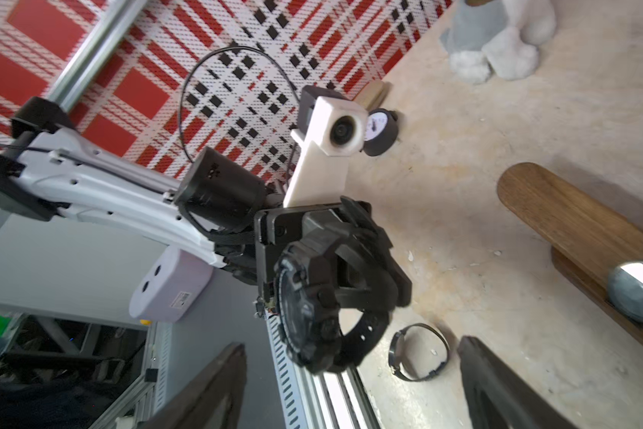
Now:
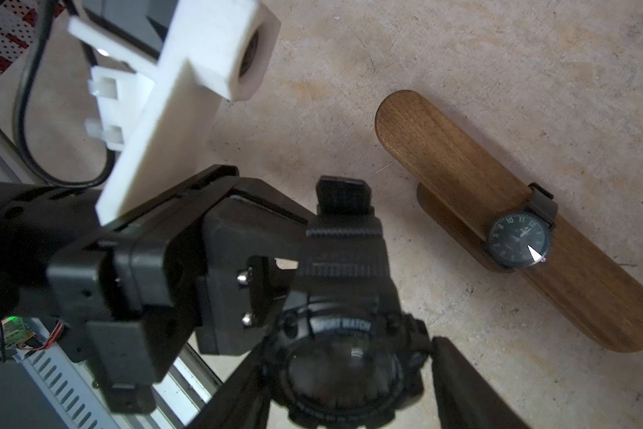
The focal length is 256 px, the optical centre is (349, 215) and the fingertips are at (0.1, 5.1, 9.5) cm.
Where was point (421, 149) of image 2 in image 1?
[536, 206]
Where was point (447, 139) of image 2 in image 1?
[563, 198]
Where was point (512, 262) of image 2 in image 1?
out of view
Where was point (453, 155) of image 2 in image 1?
[569, 210]
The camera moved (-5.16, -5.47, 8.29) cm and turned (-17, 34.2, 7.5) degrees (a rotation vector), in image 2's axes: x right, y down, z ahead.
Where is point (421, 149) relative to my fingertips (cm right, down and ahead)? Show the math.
In image 1: (536, 206)
Lens distortion: small
Corrected for the turn = (536, 206) rotated by (17, -34.2, -7.5) degrees = (355, 123)
Shift in x = 355 - 421 = -66 px
Pixels from centre = 355 - 349 = 6 px
Depth = (focal length × move right - pixels from centre × move ahead) / shift = (256 × (-5.16) - 6 × 8.29) / (-66) = (-1320.96 - 49.74) / (-66) = -1370.7 / (-66) = 20.8 cm
Right of the camera ≈ 5.8 cm
Down from the camera ≈ -5.0 cm
Offset = (right, down, depth) - fingertips = (5.8, -5.0, 20.8) - (0.1, 5.1, 9.5) = (5.7, -10.1, 11.3) cm
Between the fingers? no
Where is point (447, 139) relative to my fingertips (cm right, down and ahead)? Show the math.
In image 1: (563, 198)
Lens distortion: small
Corrected for the turn = (563, 198) rotated by (17, -34.2, -7.5) degrees = (373, 115)
Shift in x = 373 - 447 = -74 px
Pixels from centre = 373 - 349 = 24 px
Depth = (focal length × move right - pixels from centre × move ahead) / shift = (256 × (-5.16) - 24 × 8.29) / (-74) = (-1320.96 - 198.96) / (-74) = -1519.92 / (-74) = 20.5 cm
Right of the camera ≈ 7.8 cm
Down from the camera ≈ -5.7 cm
Offset = (right, down, depth) - fingertips = (7.8, -5.7, 20.5) - (0.1, 5.1, 9.5) = (7.7, -10.8, 11.0) cm
Between the fingers? no
